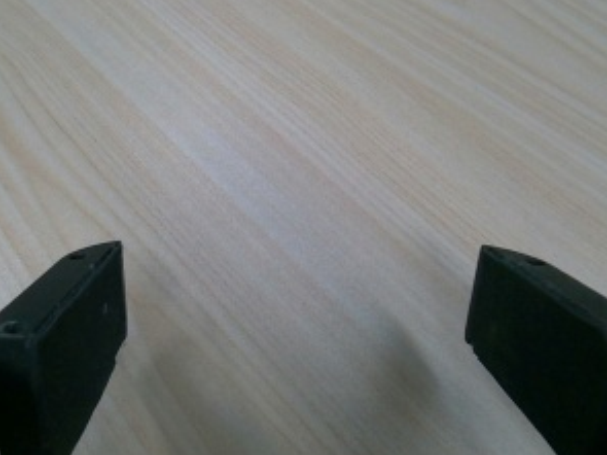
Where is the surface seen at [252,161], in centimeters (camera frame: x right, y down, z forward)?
(-1.6, -2.1, 14.0)

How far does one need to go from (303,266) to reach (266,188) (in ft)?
0.089

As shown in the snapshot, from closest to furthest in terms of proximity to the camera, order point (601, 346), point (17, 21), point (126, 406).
point (601, 346) < point (126, 406) < point (17, 21)

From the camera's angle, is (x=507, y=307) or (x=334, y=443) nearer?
(x=507, y=307)

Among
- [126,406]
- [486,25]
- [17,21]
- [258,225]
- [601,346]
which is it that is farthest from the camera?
[486,25]

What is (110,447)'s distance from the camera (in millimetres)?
99

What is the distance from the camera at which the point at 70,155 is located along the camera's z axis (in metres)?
0.131

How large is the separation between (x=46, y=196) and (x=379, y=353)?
4.09 inches

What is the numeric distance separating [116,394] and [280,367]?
41 mm

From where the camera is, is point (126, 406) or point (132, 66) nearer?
point (126, 406)

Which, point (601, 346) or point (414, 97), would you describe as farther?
point (414, 97)

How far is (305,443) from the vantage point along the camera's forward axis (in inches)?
4.19

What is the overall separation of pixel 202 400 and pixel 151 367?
15 mm

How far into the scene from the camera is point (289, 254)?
0.419 feet

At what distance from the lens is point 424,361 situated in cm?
12.0

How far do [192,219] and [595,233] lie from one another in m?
0.122

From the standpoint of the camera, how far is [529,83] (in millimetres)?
173

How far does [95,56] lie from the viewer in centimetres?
14.9

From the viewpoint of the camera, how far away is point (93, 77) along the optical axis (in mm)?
145

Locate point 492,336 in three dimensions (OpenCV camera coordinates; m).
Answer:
(0.037, 0.021, 0.092)

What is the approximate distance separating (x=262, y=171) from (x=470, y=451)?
0.093 meters

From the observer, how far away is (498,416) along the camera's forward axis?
0.382ft

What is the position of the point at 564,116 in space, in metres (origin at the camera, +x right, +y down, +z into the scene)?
(0.091, -0.039, 0.168)
